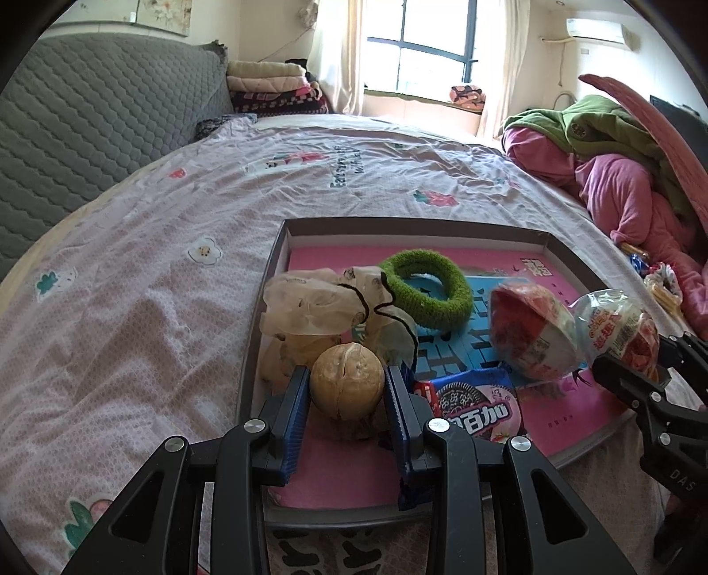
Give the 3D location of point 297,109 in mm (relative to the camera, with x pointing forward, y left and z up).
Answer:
(1410, 338, 1245)

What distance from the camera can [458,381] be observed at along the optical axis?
0.372 ft

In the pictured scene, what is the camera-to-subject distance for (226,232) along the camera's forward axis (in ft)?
0.816

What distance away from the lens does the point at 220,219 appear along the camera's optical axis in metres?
0.269

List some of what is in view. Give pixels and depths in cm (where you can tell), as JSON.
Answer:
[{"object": "lilac flowered bedspread", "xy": [133, 274], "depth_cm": 19.0}, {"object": "blue cookie pack", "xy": [476, 405], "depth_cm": 10.4}, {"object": "shallow pink-floored tray", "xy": [509, 259], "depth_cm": 25.2}, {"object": "sheer pouch", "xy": [310, 305], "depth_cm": 12.6}, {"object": "green hair ring", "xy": [423, 288]}, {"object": "red-and-white wrapped snack", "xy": [620, 330]}]

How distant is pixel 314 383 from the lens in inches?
4.20

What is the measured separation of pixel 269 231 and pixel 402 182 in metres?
0.247

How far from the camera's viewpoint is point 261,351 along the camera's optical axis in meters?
0.129

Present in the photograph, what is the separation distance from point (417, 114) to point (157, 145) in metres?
2.477

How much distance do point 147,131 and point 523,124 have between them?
4.286ft

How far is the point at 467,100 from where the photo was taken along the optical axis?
6.760 ft

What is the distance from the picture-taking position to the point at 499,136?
2.115 meters

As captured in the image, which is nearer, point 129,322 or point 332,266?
point 129,322

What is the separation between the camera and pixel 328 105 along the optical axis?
1.946m

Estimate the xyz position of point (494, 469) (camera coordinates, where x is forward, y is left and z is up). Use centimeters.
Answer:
(6.1, -4.3, -4.9)

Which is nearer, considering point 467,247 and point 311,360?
point 311,360

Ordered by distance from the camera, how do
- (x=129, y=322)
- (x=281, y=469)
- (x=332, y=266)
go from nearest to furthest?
(x=281, y=469)
(x=129, y=322)
(x=332, y=266)

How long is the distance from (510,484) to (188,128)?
4.265 feet
